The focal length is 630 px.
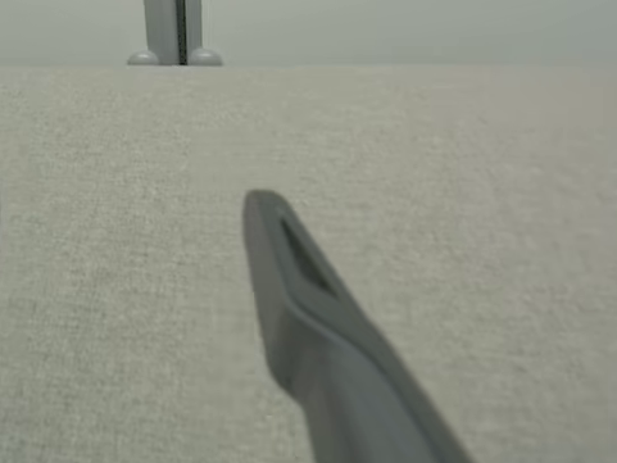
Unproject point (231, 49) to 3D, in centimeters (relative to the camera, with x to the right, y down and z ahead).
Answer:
(-8.4, -20.7, 70.3)

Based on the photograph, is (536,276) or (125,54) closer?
(536,276)

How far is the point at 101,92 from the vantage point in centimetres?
37.2

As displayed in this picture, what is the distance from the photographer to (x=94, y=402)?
202 mm

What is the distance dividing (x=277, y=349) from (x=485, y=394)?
15.3 cm

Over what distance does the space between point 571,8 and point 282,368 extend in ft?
2.304

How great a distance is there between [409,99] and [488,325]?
0.175 metres

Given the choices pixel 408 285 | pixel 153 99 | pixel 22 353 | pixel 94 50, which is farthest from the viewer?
pixel 94 50

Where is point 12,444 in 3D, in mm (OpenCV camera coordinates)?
(-92, 68, 188)

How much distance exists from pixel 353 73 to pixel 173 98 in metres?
0.120

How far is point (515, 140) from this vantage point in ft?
1.162

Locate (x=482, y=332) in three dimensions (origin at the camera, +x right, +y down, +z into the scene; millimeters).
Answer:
(58, 34, 247)

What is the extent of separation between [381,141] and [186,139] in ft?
0.328

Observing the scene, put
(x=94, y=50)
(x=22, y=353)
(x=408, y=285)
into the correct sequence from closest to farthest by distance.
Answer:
(x=22, y=353) → (x=408, y=285) → (x=94, y=50)

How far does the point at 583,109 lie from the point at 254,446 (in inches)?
10.99

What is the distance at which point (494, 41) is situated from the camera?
0.714 meters

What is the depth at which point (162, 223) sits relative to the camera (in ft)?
0.891

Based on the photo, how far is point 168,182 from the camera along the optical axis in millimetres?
297

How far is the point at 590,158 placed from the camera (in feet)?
1.133

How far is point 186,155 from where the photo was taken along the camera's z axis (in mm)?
317

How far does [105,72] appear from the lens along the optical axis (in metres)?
0.402

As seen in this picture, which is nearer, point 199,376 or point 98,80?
point 199,376
